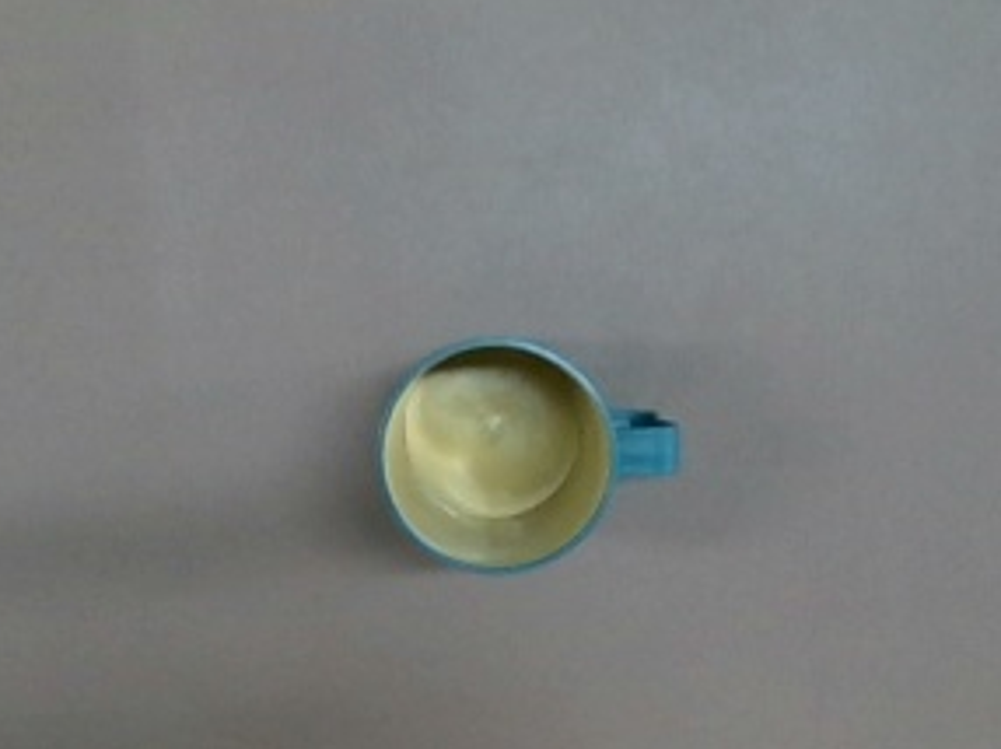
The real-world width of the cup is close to 0.095 m.
